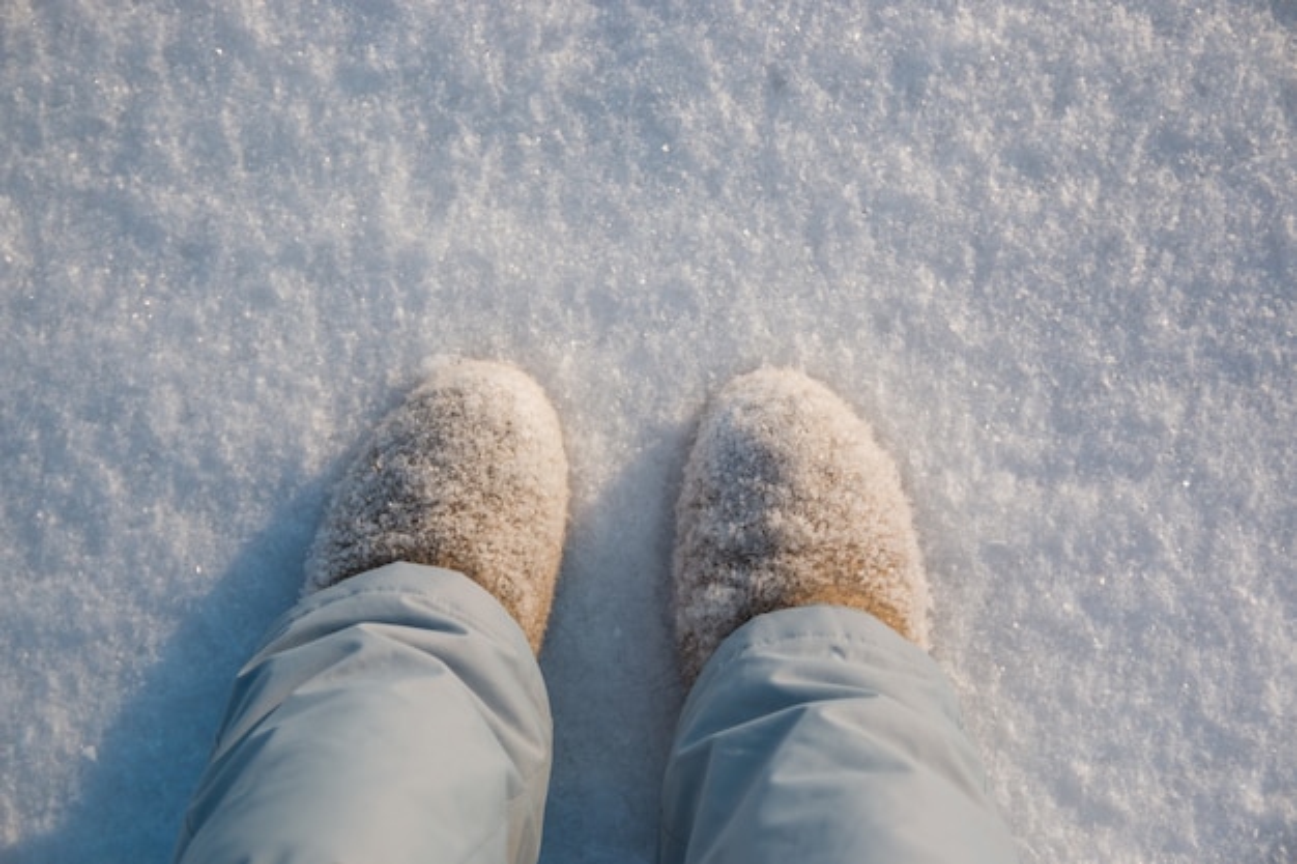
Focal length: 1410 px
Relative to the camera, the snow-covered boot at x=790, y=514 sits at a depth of 63.3 cm.
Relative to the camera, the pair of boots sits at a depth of 62.9 cm.
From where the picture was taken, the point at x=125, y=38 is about 67.4 cm away.
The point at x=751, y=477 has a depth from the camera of 63.7 cm.
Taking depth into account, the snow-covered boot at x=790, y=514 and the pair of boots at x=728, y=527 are 2.9 cm apart.
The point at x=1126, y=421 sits 65.7 cm from the camera.
